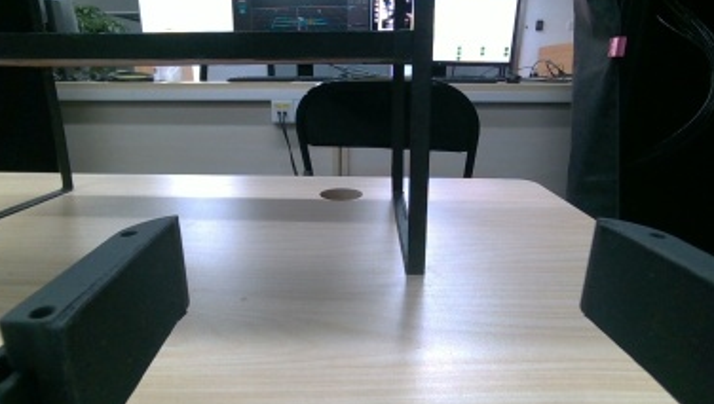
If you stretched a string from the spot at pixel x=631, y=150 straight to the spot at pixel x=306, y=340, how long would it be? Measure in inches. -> They're about 50.8in apart.
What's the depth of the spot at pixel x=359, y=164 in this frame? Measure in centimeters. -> I'd say 147.4cm.
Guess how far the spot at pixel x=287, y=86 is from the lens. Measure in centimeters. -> About 152.7cm.
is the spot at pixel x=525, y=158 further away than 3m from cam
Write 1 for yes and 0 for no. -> 0
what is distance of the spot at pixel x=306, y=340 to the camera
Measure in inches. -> That's 7.0in.
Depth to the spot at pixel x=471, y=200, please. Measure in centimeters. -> I'd say 39.3cm.
